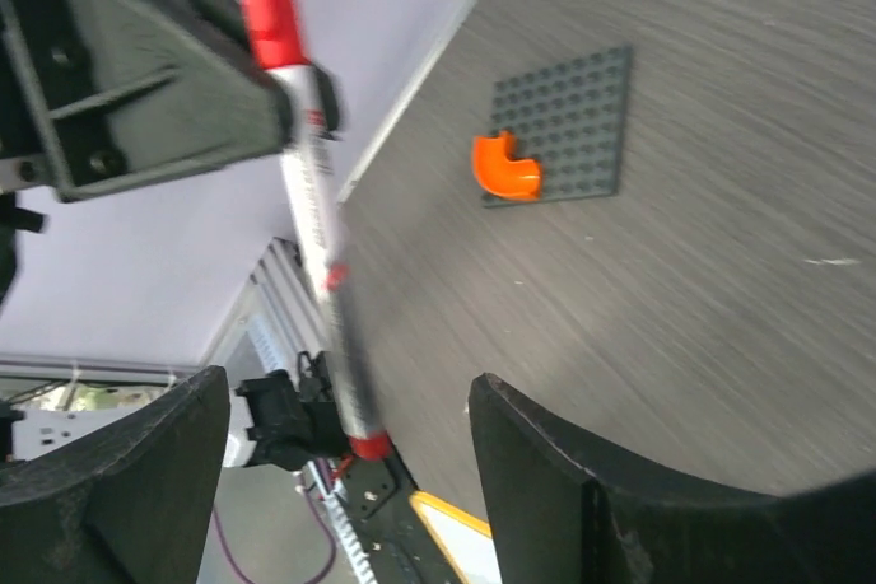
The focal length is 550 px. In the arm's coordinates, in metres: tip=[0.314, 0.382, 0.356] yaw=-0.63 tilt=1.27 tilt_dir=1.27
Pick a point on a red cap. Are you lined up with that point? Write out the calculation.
Red cap: at (266, 32)
Spot straight below the gripper: (703, 425)
Error right in the image ~ 0.026 m, after correcting for the viewing angle (in raw pixels, the point is left of the landing spot)
Error up in the image ~ 0.066 m
Image right, in the arm's axes = (cos(yaw), sin(yaw)) = (cos(-0.63), sin(-0.63)) = (0.808, -0.589)
Image up, in the arm's axes = (-sin(yaw), cos(yaw)) = (0.589, 0.808)
Move = error right * image right + error up * image up = 0.026 * (0.808, -0.589) + 0.066 * (0.589, 0.808) = (0.060, 0.038) m
Target = tip + move = (0.314, 0.382) + (0.060, 0.038) = (0.374, 0.420) m
Distance to move = sqrt(0.060**2 + 0.038**2) = 0.071 m
Lined up (within 0.02 m)? 0.071 >= 0.02, so no
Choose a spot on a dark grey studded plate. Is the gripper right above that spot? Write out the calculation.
Dark grey studded plate: at (559, 102)
Spot straight below the gripper: (703, 425)
Error right in the image ~ -0.068 m
Error up in the image ~ 0.283 m
Image right, in the arm's axes = (cos(yaw), sin(yaw)) = (cos(-0.63), sin(-0.63)) = (0.808, -0.589)
Image up, in the arm's axes = (-sin(yaw), cos(yaw)) = (0.589, 0.808)
Move = error right * image right + error up * image up = -0.068 * (0.808, -0.589) + 0.283 * (0.589, 0.808) = (0.112, 0.269) m
Target = tip + move = (0.314, 0.382) + (0.112, 0.269) = (0.426, 0.651) m
Distance to move = sqrt(0.112**2 + 0.269**2) = 0.291 m
Lined up (within 0.02 m)? 0.291 >= 0.02, so no
